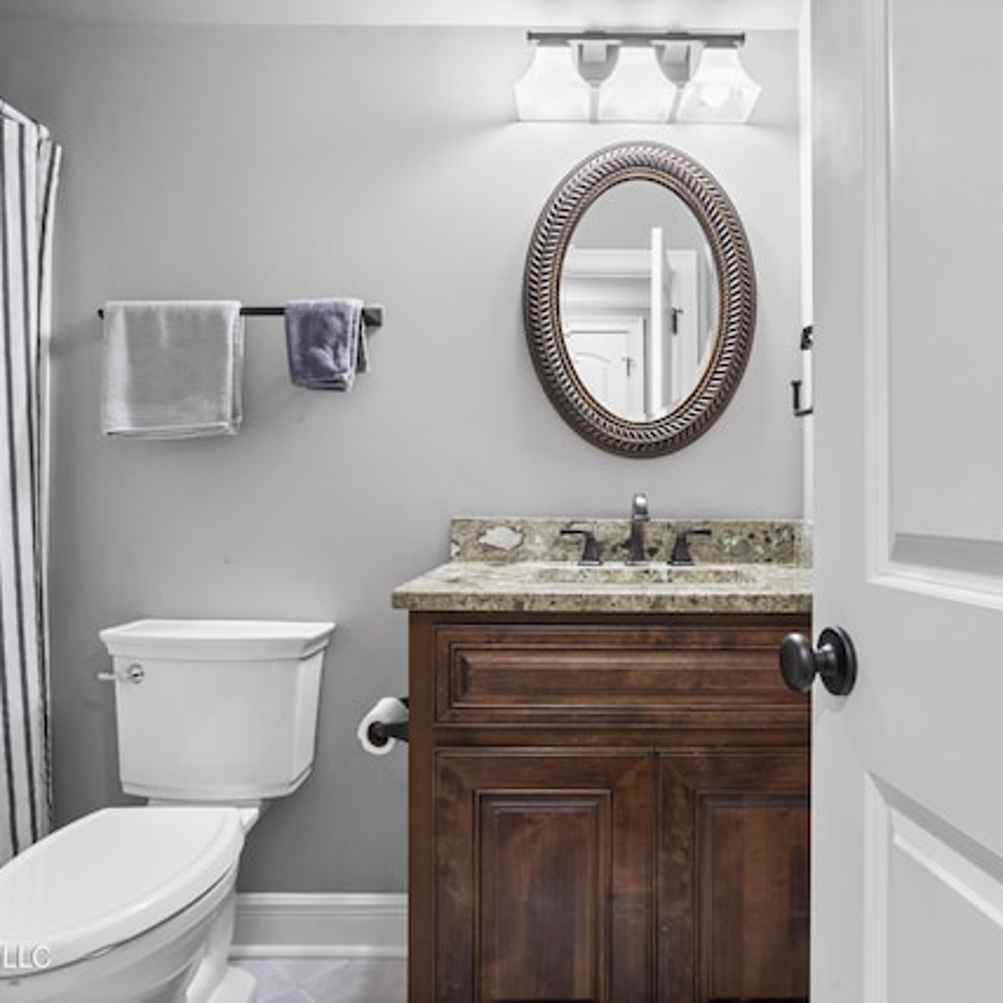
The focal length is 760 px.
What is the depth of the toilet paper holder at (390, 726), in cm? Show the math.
Edges: (397, 697), (397, 742)
Real size: about 8.0 cm
Size in pixels = 742 - 697 = 45 px
Distance = focal length * real size / size in pixels = 760 * 8.0 / 45 = 135.1 cm
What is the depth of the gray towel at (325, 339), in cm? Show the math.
Edges: (325, 298), (325, 391)
Real size: about 20.8 cm
Size in pixels = 391 - 298 = 93 px
Distance = focal length * real size / size in pixels = 760 * 20.8 / 93 = 170.0 cm
